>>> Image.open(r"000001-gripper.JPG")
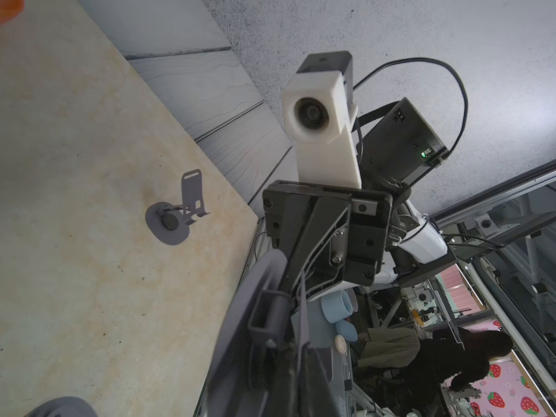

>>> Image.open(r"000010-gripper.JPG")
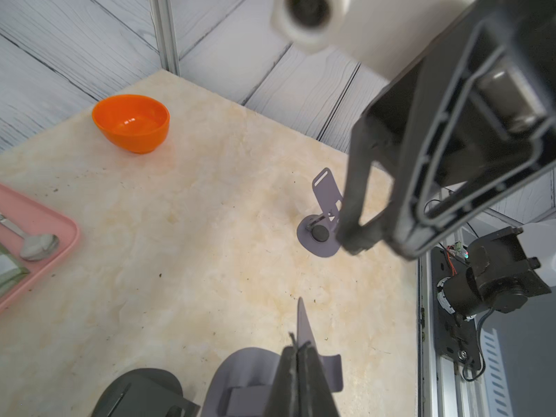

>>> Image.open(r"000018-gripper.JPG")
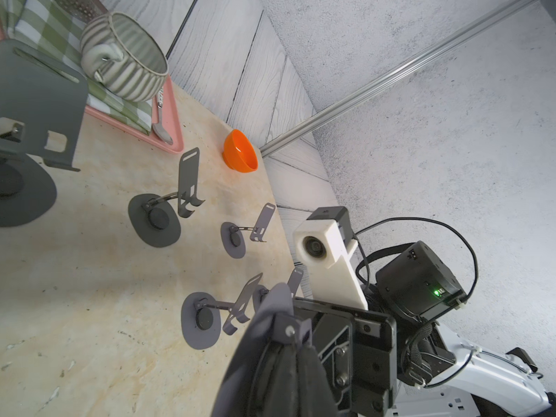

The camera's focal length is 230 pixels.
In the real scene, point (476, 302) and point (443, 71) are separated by 643 mm, point to point.
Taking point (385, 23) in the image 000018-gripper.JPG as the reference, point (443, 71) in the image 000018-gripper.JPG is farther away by 105 mm.
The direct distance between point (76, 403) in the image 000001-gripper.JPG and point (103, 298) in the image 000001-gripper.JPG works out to 109 mm.
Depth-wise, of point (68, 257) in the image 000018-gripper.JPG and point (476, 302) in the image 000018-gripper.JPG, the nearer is point (68, 257) in the image 000018-gripper.JPG.
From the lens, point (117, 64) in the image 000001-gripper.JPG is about 552 mm away.
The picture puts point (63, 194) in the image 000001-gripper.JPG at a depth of 346 mm.
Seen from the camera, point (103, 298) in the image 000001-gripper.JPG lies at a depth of 325 mm.
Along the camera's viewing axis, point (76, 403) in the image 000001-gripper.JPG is 259 mm out.
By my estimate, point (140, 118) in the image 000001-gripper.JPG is 535 mm from the camera.
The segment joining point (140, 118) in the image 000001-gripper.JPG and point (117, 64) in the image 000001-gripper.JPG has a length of 127 mm.
